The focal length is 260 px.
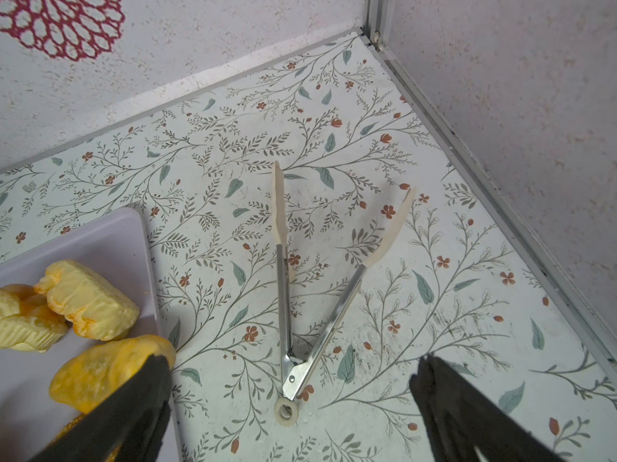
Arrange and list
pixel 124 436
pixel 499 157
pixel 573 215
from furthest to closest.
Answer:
pixel 499 157, pixel 573 215, pixel 124 436

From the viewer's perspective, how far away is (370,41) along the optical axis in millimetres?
469

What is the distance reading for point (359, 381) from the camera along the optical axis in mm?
260

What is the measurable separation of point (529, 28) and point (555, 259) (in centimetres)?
24.3

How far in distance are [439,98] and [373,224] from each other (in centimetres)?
24.7

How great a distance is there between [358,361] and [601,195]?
279mm

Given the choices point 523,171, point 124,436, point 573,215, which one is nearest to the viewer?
point 124,436

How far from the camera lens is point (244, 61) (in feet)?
1.524

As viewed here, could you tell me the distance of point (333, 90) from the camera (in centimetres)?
40.4

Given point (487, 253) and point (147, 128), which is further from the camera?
point (147, 128)

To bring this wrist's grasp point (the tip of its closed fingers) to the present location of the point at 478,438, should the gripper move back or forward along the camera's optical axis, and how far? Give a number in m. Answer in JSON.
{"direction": "back", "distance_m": 0.024}

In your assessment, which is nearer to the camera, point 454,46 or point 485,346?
point 485,346

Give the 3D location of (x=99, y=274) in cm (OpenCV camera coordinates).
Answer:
(-27.1, 5.3, 32.7)

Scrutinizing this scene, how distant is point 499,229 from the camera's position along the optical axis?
29.8cm

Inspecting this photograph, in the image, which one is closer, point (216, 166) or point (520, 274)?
point (520, 274)

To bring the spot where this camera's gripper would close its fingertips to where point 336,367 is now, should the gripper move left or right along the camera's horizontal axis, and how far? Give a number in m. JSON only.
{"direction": "right", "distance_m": 0.033}

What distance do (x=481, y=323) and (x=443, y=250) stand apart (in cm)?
7.6

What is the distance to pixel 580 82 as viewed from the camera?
243mm

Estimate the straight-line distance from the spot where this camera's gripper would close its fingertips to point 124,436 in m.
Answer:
0.053

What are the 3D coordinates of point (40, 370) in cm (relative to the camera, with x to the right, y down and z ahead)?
(-31.1, 15.2, 29.1)

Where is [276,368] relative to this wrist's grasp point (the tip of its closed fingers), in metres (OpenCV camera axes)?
(-0.029, 0.086, 0.177)

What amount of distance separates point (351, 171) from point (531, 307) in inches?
9.22

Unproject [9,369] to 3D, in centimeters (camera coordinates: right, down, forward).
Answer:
(-35.4, 15.3, 29.6)

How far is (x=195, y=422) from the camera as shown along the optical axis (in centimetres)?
26.0

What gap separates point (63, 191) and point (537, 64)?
642 millimetres

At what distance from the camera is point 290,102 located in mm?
406

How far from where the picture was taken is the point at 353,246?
1.017 ft
